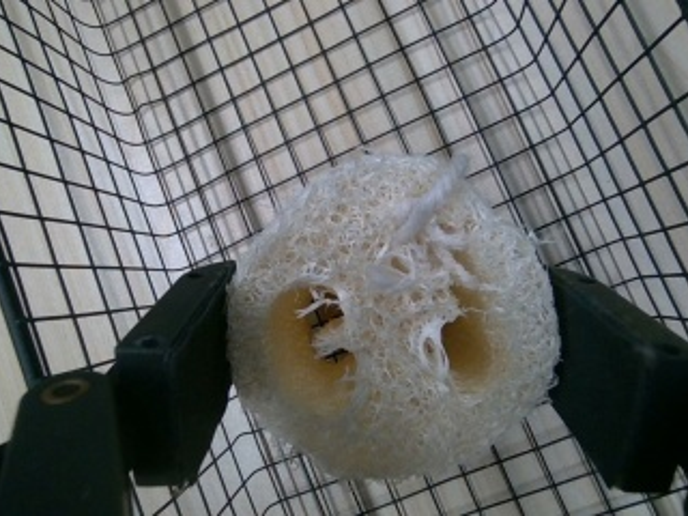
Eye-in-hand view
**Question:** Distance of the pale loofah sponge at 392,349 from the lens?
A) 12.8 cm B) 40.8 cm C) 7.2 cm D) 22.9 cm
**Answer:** C

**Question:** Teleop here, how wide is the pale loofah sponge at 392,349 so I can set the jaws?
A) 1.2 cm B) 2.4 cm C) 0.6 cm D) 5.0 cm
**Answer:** D

